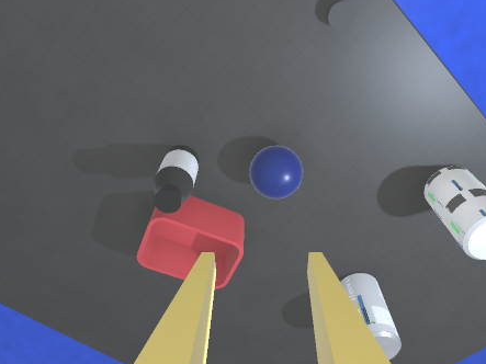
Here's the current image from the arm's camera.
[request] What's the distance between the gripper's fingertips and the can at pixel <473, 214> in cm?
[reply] 34.7cm
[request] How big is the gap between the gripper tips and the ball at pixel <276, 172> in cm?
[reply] 27.7cm
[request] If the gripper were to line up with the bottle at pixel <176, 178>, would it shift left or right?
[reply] left
